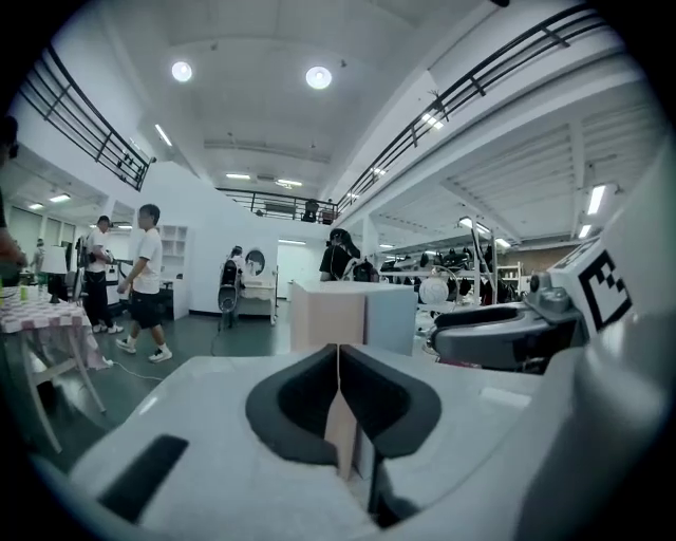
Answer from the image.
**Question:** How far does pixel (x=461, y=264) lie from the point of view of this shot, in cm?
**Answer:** 158.8cm

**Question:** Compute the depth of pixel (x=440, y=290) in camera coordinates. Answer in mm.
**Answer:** 617mm

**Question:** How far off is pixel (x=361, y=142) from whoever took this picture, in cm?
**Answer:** 400.1cm

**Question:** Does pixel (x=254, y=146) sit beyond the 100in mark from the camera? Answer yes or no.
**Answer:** yes

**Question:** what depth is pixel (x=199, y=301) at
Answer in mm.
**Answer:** 2715mm

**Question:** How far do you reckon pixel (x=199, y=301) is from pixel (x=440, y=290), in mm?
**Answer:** 4051mm

